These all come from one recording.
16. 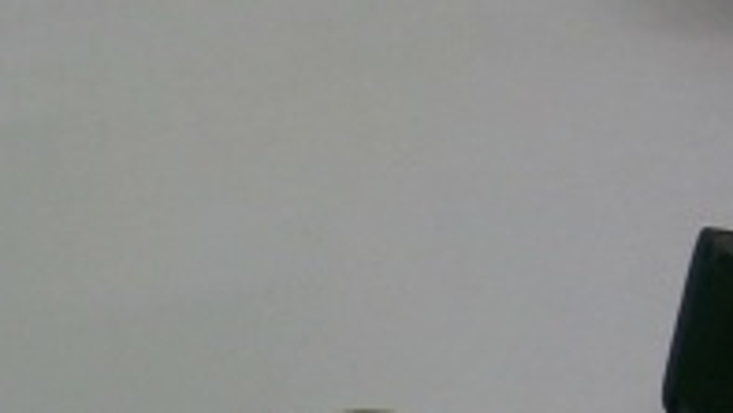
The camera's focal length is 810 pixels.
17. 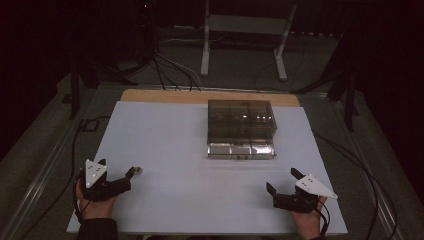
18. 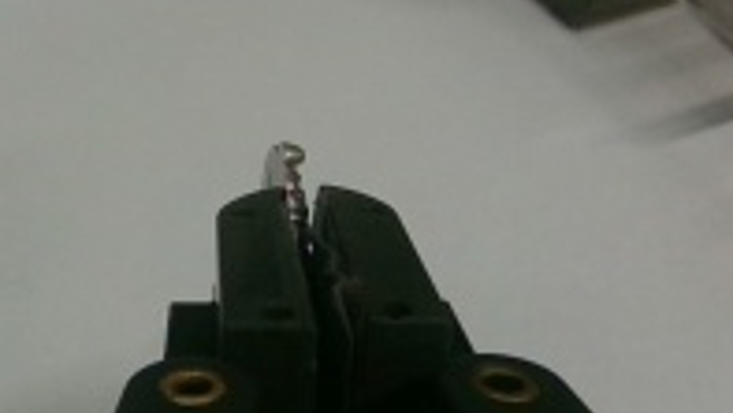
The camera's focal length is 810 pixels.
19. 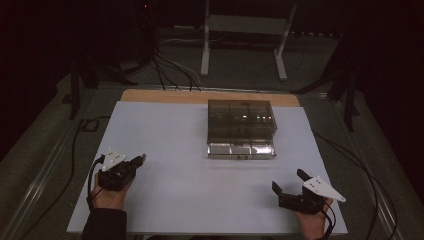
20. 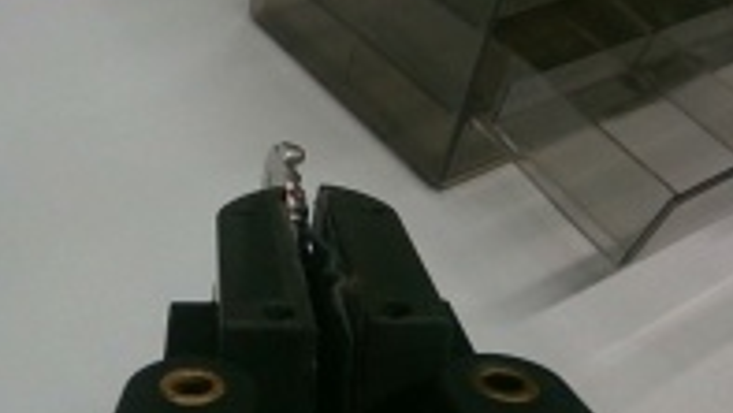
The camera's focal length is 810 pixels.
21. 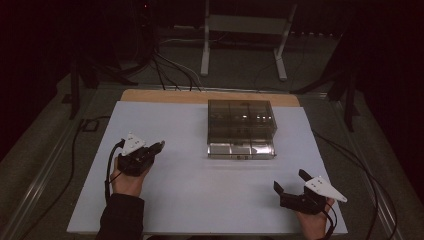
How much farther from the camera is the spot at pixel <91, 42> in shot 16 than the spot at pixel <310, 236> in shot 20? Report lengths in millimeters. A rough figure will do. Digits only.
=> 199
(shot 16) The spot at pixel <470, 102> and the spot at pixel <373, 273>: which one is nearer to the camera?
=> spot at pixel <373, 273>
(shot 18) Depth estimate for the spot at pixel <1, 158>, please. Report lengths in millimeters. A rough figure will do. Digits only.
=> 237
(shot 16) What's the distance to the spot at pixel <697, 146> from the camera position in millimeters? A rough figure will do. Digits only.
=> 287
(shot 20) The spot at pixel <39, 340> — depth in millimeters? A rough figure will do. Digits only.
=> 236
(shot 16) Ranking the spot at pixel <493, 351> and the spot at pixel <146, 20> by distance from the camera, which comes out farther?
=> spot at pixel <146, 20>
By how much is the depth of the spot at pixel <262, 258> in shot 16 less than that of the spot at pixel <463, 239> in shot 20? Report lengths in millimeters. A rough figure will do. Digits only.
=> 71
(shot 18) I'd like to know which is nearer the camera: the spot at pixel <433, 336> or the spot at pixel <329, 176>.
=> spot at pixel <433, 336>
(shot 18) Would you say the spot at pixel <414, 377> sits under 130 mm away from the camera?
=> Yes.
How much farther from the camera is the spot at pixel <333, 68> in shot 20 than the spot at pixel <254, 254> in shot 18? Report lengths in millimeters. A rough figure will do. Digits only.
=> 245
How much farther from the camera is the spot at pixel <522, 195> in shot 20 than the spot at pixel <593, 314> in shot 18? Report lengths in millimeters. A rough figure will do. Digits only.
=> 82
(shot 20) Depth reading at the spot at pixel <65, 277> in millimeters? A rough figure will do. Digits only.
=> 254
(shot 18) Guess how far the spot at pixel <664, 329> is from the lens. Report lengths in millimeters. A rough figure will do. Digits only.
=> 241
